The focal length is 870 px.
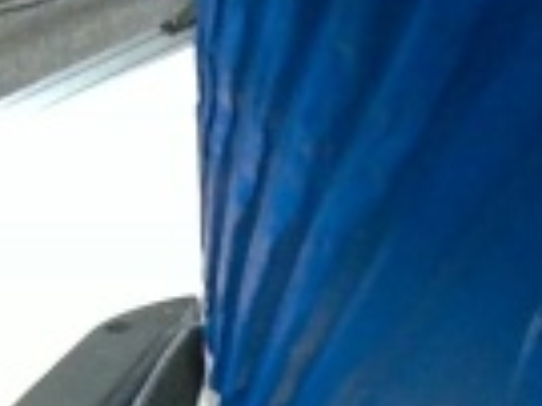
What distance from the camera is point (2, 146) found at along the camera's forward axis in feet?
1.669

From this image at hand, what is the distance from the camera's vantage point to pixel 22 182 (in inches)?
19.28

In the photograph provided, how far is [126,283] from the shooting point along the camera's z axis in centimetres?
44.3

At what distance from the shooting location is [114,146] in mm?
510

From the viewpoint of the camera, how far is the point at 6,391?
402mm

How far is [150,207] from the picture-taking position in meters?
0.478

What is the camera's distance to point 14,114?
4.930 feet

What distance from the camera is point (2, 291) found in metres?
0.440
